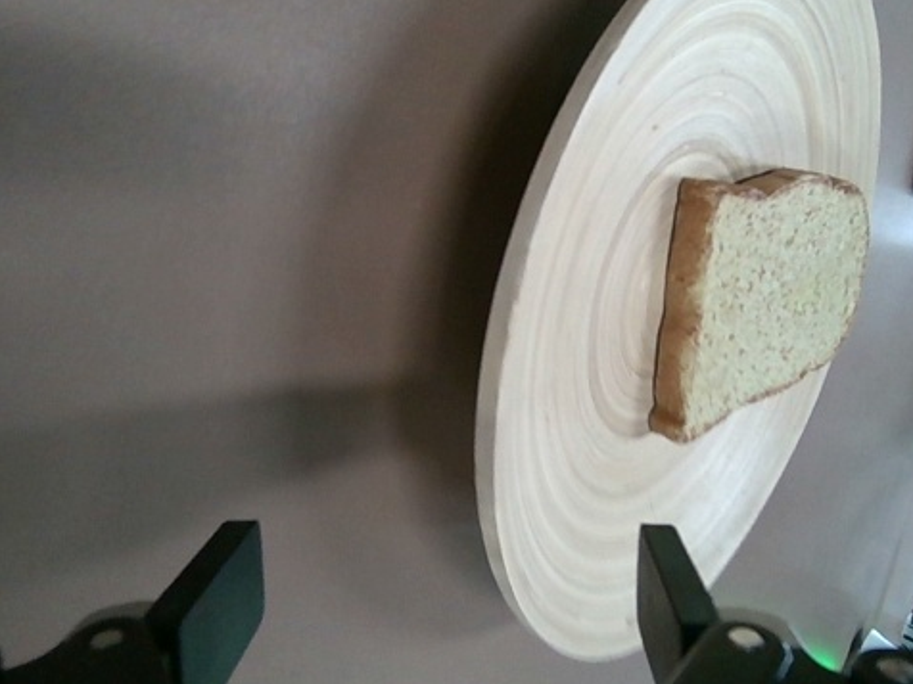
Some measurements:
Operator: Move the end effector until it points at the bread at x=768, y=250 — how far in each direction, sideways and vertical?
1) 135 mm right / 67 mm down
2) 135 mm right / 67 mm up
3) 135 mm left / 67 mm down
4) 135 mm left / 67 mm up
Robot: 2)
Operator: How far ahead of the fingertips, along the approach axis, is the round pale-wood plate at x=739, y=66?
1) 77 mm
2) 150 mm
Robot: 2)
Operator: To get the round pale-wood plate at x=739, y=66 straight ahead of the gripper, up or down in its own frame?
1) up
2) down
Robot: 1)
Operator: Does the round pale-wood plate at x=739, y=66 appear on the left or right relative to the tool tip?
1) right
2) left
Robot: 1)
